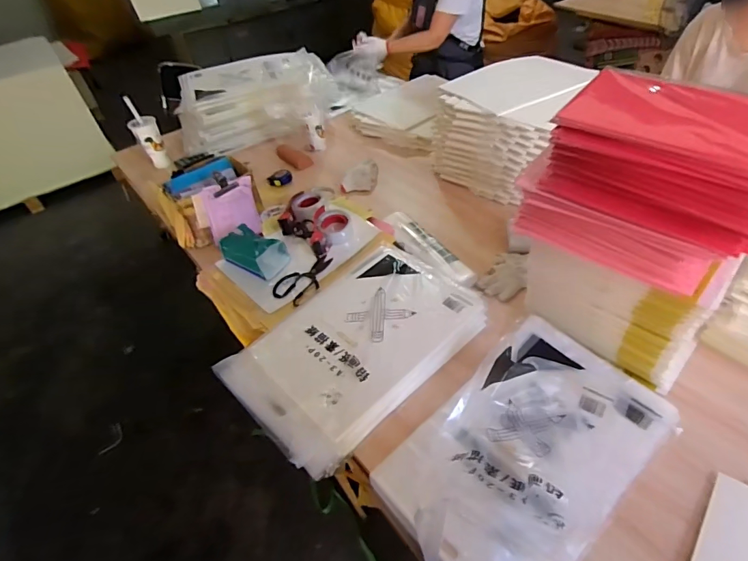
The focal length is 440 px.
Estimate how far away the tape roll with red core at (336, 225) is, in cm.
117.9
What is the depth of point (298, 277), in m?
1.078
